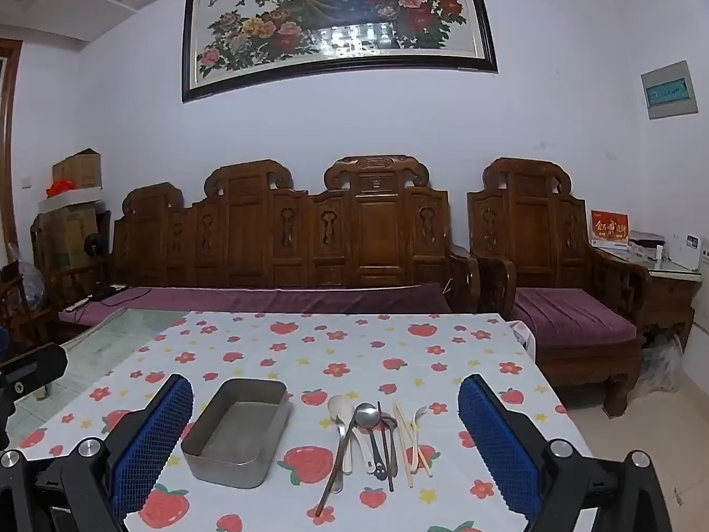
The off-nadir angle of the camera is 76°.
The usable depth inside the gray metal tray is 5 centimetres.
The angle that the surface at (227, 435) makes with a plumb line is 89°.
